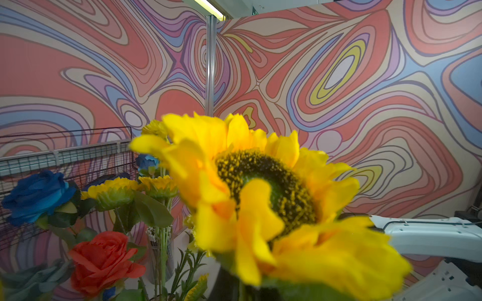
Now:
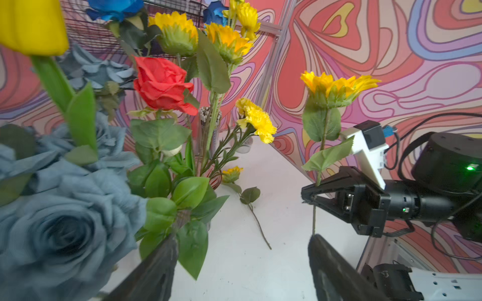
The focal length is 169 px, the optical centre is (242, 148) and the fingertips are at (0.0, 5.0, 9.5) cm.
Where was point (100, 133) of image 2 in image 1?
out of view
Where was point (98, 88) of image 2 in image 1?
out of view
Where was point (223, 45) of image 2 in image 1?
[159, 190]
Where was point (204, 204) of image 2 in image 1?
out of view
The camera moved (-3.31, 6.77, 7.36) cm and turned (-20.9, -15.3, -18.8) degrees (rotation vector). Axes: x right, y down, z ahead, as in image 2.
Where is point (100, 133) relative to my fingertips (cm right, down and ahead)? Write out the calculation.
Same point in image 1: out of view, so can't triangulate
Depth ≈ 20.6 cm
Right of the camera ≈ -17.4 cm
Down from the camera ≈ -1.7 cm
From the fingertips = (right, down, depth) − fingertips = (-17.4, -1.7, 20.6) − (0.0, 5.0, 9.5) = (-17.4, -6.7, 11.1) cm
If I closed now, would that point be between the fingertips? no
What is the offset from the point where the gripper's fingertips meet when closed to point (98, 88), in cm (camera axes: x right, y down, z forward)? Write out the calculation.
Same point in image 1: out of view, so can't triangulate
Depth ≈ 18.7 cm
Right of the camera ≈ -16.0 cm
Down from the camera ≈ -6.2 cm
From the fingertips = (right, down, depth) − fingertips = (-16.0, -6.2, 18.7) − (0.0, 5.0, 9.5) = (-16.0, -11.2, 9.2) cm
If I closed now, would that point be between the fingertips? no
